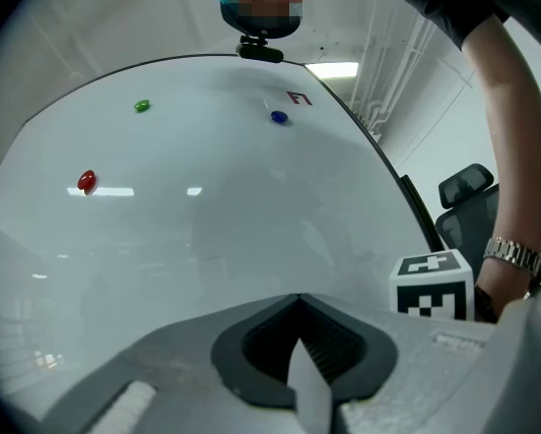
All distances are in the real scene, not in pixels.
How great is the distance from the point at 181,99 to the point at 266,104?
16.5 centimetres

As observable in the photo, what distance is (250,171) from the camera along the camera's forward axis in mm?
191

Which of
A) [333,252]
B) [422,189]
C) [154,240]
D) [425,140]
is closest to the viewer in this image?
[154,240]

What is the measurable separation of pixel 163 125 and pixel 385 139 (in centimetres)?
366.2

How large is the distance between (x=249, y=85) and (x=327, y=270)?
15.69 inches

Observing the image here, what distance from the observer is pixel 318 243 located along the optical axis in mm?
168

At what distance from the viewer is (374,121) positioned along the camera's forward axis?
2096 mm

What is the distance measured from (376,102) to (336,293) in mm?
3182

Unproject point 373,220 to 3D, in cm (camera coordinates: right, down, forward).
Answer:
(15.1, 0.5, 19.6)

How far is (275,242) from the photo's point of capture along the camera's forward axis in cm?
16.0

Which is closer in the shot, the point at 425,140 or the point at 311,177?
the point at 311,177

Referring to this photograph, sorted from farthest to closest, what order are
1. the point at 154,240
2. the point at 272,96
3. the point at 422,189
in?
1. the point at 422,189
2. the point at 272,96
3. the point at 154,240

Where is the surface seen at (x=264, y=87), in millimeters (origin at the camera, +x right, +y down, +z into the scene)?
(-23, -298, 295)

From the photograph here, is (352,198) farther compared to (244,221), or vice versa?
(352,198)

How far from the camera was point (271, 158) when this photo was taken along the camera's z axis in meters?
0.206

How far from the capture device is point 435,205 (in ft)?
5.653

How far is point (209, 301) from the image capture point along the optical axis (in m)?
0.128

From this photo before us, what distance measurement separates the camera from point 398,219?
0.686 feet

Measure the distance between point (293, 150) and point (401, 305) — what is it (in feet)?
0.761

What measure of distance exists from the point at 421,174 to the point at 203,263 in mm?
3318

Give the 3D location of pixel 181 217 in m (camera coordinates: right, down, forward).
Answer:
(-0.094, 0.000, 0.153)

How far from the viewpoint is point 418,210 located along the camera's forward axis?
0.725ft

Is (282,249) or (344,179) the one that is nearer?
(282,249)
